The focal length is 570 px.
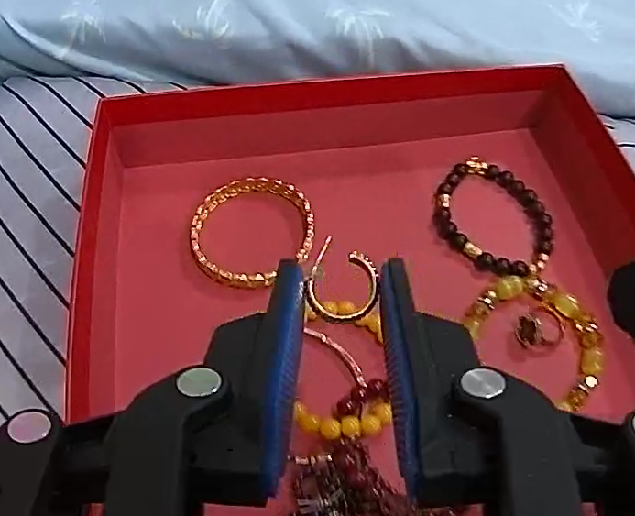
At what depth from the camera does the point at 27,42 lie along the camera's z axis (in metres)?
0.299

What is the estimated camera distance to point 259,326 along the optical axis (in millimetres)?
100

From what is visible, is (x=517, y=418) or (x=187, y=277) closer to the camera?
(x=517, y=418)

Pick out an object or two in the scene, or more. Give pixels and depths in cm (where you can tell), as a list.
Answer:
- shallow red box (120,175): 26.6 cm
- yellow bead bracelet (560,340)
- gold bangle (253,235)
- dark bead bracelet (493,216)

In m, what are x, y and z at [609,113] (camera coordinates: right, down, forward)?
(0.180, -0.082, 0.305)

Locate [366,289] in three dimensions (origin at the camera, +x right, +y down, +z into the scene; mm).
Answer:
(22, 14, 249)

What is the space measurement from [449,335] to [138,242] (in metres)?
0.191

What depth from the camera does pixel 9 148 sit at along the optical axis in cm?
28.2

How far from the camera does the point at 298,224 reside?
26.4 cm

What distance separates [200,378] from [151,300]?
0.168 metres

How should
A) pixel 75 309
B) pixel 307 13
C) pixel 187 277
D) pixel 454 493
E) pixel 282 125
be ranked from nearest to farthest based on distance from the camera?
pixel 454 493
pixel 75 309
pixel 187 277
pixel 282 125
pixel 307 13

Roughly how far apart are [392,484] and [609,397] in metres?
0.102

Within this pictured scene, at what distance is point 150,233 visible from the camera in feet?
0.849

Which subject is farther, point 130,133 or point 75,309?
point 130,133

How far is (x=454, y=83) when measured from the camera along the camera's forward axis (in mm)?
264

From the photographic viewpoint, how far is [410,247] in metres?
0.261

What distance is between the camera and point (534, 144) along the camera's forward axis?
295 mm

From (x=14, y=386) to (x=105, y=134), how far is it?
0.122 m
